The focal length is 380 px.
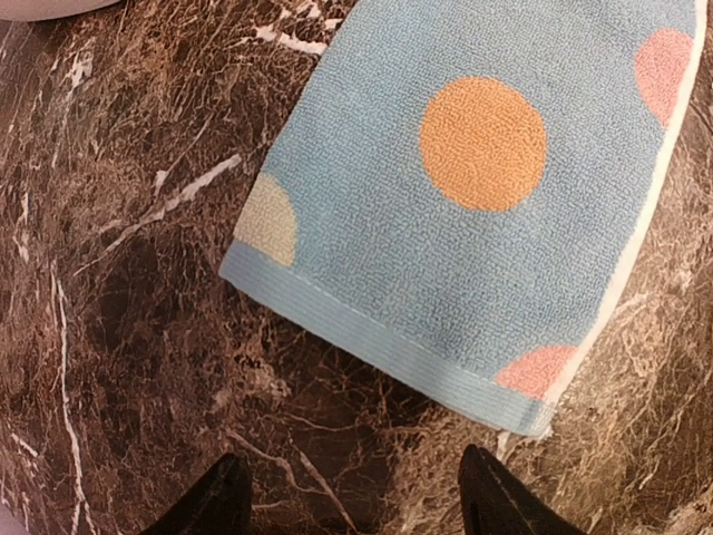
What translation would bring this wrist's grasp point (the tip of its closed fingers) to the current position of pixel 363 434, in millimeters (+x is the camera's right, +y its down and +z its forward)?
(4, 9, 43)

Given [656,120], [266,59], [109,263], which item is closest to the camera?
[656,120]

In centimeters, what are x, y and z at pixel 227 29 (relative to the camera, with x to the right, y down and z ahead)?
(-5.4, -10.9, 14.5)

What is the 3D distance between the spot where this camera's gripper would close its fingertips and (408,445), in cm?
4.6

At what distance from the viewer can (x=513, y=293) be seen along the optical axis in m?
0.115

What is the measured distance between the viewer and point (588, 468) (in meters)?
0.116

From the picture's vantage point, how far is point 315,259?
0.421 feet

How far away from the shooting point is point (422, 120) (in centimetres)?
12.1

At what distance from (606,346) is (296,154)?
0.131 metres

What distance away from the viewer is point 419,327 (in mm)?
122

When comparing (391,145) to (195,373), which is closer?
(391,145)

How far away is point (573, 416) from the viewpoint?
0.118 m

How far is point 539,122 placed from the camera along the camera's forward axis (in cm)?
11.1

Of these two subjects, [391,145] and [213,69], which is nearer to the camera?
[391,145]

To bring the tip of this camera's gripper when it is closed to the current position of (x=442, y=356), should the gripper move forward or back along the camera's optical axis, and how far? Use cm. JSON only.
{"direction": "forward", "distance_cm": 2.7}

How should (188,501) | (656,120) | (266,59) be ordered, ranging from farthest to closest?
(266,59)
(656,120)
(188,501)

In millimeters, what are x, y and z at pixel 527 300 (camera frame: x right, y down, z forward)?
(58, 10, 114)

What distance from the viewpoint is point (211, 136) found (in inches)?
5.78

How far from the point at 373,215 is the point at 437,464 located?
0.312 feet

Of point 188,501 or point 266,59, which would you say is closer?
point 188,501

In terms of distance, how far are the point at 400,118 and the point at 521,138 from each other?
42mm

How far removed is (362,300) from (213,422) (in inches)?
3.48

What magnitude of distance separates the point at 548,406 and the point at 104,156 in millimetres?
224

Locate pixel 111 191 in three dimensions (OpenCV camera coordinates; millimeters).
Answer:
(-115, -38, 161)

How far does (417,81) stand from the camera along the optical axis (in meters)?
0.120

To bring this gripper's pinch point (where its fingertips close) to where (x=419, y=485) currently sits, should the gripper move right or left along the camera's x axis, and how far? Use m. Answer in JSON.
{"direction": "right", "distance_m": 0.026}

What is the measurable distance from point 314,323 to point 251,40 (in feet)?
0.400
